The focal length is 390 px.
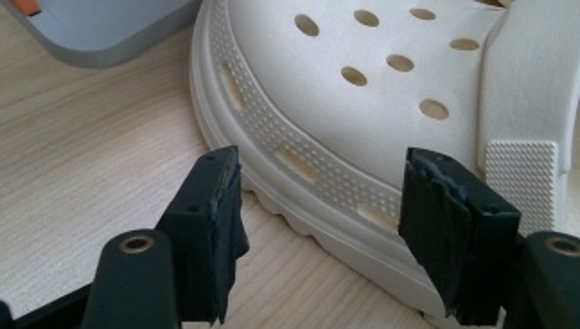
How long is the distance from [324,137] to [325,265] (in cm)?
6.3

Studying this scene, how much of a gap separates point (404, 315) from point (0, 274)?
15.8 centimetres

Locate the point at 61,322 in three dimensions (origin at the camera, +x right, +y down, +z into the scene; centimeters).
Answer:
(-3.9, 2.7, 6.6)

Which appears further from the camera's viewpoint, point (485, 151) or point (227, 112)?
point (227, 112)

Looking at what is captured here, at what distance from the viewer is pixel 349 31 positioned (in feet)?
0.452

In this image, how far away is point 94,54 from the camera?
167mm

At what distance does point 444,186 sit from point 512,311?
0.089 feet

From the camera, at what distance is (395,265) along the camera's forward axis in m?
0.149

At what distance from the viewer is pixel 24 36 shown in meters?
0.171

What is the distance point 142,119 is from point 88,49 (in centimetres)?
3.6

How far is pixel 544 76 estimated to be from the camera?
0.351 feet

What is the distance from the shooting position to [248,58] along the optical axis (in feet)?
0.453

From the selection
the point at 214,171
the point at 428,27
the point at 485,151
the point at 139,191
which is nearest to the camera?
the point at 214,171

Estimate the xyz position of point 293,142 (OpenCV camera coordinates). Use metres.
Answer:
(0.001, -0.008, 0.139)

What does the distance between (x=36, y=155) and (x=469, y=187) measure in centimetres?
15.6

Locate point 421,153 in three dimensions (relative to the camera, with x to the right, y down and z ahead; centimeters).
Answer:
(3.3, -0.3, 9.9)

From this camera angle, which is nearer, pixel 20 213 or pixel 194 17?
pixel 20 213

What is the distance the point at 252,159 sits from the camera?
0.502ft

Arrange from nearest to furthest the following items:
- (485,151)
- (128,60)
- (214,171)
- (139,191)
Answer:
(214,171) → (485,151) → (139,191) → (128,60)

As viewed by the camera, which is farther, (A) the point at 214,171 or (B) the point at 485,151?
(B) the point at 485,151

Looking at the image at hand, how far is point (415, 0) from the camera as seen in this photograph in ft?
0.481

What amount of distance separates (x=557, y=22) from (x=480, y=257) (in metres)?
0.080

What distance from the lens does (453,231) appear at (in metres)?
0.079
